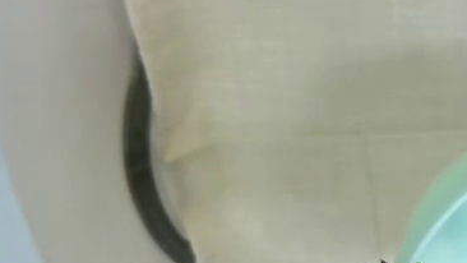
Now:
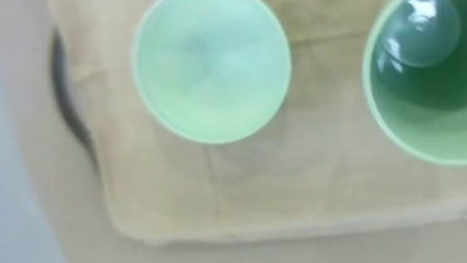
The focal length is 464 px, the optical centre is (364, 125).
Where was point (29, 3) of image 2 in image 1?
[64, 0]
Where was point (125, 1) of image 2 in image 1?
[282, 28]
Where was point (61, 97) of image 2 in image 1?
[142, 191]
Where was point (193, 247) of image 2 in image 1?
out of view
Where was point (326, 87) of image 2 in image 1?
out of view
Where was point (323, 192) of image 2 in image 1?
out of view
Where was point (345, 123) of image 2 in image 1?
out of view
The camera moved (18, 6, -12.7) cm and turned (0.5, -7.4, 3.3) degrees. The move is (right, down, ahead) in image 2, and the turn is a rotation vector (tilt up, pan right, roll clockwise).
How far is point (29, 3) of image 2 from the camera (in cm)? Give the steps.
Same point in image 1: (64, 0)
Lens distortion: too large to triangulate
Estimated depth ≈ 33.6 cm
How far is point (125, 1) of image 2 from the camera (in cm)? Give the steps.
Same point in image 1: (282, 28)
Lens distortion: too large to triangulate
Estimated depth ≈ 33.1 cm
